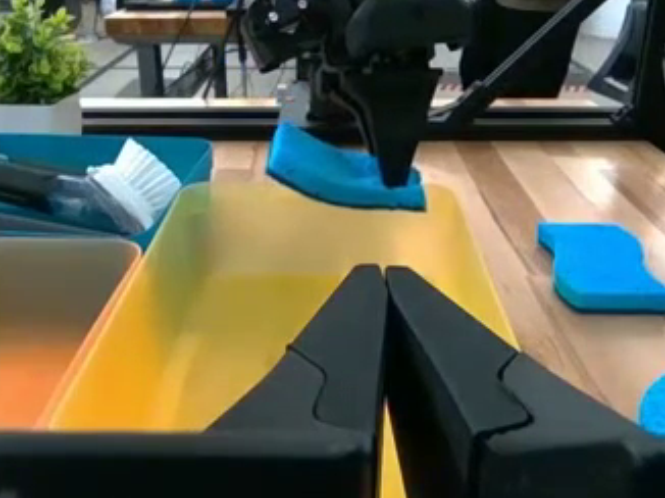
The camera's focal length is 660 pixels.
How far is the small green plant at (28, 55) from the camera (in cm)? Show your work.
True size ≈ 10.0 cm
Endpoints: (6, 103), (46, 19)
Apparent size = sqrt((46 - 6)^2 + (103 - 19)^2) = 93 px
Depth = focal length * true size / apparent size = 660 * 10.0 / 93 = 71.0 cm
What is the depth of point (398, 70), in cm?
38.3
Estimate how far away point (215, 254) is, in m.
0.488
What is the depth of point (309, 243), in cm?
48.5
